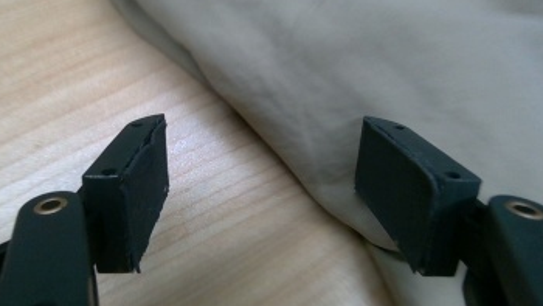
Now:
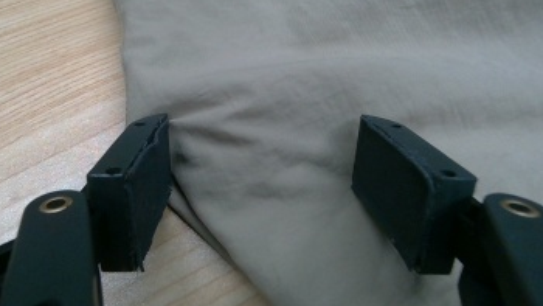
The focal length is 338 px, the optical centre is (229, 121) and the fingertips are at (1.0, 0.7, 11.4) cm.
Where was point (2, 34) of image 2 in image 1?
[14, 4]
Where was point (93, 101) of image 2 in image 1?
[102, 67]
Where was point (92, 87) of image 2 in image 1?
[100, 55]
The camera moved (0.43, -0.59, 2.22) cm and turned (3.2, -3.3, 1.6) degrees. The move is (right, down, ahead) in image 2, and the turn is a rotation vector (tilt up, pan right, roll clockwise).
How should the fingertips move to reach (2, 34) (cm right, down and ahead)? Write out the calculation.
Same point in image 1: (14, 4)
Lens distortion: small
Without the rotation = (14, 4) rotated by (-3.2, 3.3, -1.6) degrees = (41, 34)
Parallax in x = 41 − 2 = 39 px
Pixels from centre = 41 − 229 = -188 px
Depth = (focal length × move right − pixels from centre × move ahead) / parallax = (338 × 0.43 − (-188) × 2.22) / 39 = (145.34 − (-417.36)) / 39 = 562.7 / 39 = 14.4 cm
Right of the camera = (x − centre x) × depth / focal length = (2 − 229) × 14.4 / 338 = -9.7 cm
Down from the camera = (y − centre y) × depth / focal length = (34 − 121) × 14.4 / 338 = -3.7 cm
From the fingertips = (right, down, depth) − fingertips = (-9.7, -3.7, 14.4) − (1.0, 0.7, 11.4) = (-10.7, -4.4, 3.0) cm
If I closed now, would that point be between the fingertips? no
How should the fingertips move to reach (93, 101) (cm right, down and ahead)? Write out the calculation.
Same point in image 1: (102, 67)
Lens distortion: small
Without the rotation = (102, 67) rotated by (-3.2, 3.3, -1.6) degrees = (123, 90)
Parallax in x = 123 − 93 = 30 px
Pixels from centre = 123 − 229 = -106 px
Depth = (focal length × move right − pixels from centre × move ahead) / parallax = (338 × 0.43 − (-106) × 2.22) / 30 = (145.34 − (-235.32)) / 30 = 380.66 / 30 = 12.7 cm
Right of the camera = (x − centre x) × depth / focal length = (93 − 229) × 12.7 / 338 = -5.1 cm
Down from the camera = (y − centre y) × depth / focal length = (101 − 121) × 12.7 / 338 = -0.8 cm
From the fingertips = (right, down, depth) − fingertips = (-5.1, -0.8, 12.7) − (1.0, 0.7, 11.4) = (-6.1, -1.5, 1.3) cm
If I closed now, would that point be between the fingertips? no
